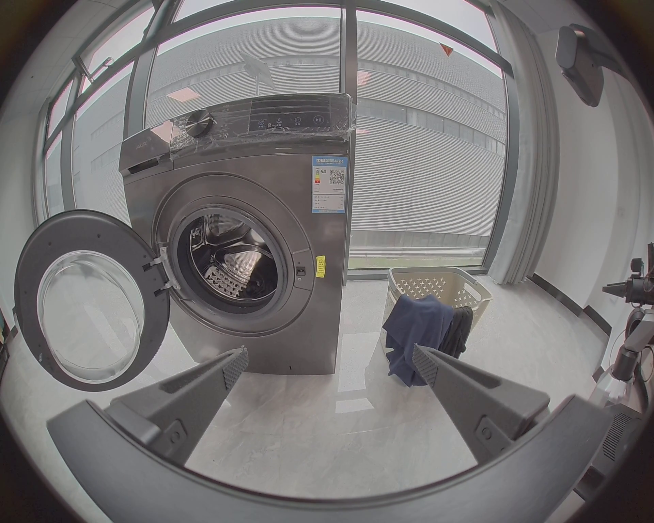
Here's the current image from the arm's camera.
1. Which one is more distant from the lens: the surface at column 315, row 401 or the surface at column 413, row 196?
The surface at column 413, row 196.
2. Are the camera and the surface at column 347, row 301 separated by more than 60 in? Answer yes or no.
No.
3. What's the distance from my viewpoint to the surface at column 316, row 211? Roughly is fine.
13 in.
